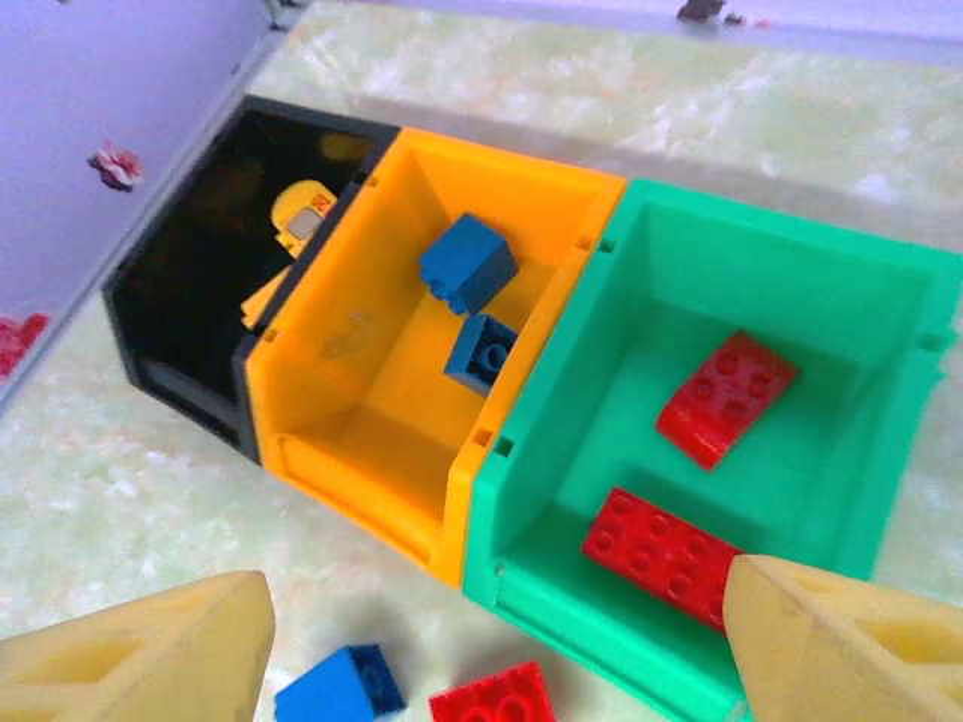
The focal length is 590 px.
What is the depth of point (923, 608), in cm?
7.0
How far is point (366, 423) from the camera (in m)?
0.319
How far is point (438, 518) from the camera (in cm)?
24.7
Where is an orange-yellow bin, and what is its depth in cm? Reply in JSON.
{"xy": [361, 406], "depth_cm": 32.4}
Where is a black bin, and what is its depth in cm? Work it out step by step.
Pixel: (181, 301)
Edges: (168, 404), (294, 106)
Size in the image = sqrt((294 - 168)^2 + (404 - 106)^2) = 324 px
Actual size: about 18.6 cm
Distance = focal length * actual size / size in the image = 590 * 18.6 / 324 = 33.9 cm
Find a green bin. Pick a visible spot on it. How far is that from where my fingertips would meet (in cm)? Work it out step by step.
Where the fingertips would meet: at (496, 591), depth: about 9.3 cm
Green bin: at (843, 286), depth: about 21.8 cm
Ahead = object depth - fingertip depth = 21.8 - 9.3 = 12.5 cm
Right of the fingertips: about 13.2 cm
Down from the fingertips: about -6.5 cm
Straight-line distance = sqrt(ahead^2 + right^2 + down^2) = sqrt(12.5^2 + 13.2^2 + (-6.5)^2) = 19.3 cm
